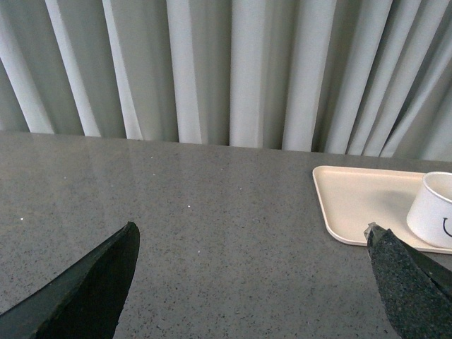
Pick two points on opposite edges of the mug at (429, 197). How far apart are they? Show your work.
Actual size ≈ 10.8 cm
Edges: (429, 172), (429, 243)
Size in pixels = 243 − 172 = 71 px
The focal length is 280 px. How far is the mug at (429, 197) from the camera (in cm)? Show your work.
Depth = focal length × actual size ÷ size in pixels = 280 × 10.8 ÷ 71 = 42.6 cm
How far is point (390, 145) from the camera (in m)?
0.636
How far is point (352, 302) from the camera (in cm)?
33.6
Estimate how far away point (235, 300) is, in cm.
33.5
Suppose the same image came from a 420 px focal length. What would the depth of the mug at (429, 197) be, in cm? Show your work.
Depth = focal length × actual size ÷ size in pixels = 420 × 10.8 ÷ 71 = 63.9 cm
